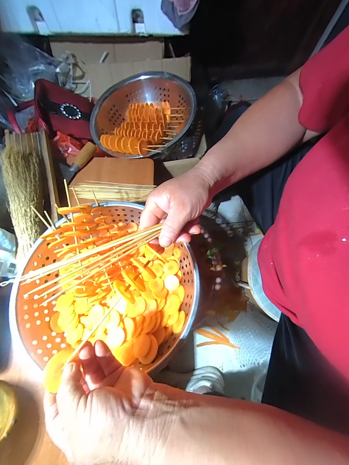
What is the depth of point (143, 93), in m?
0.53
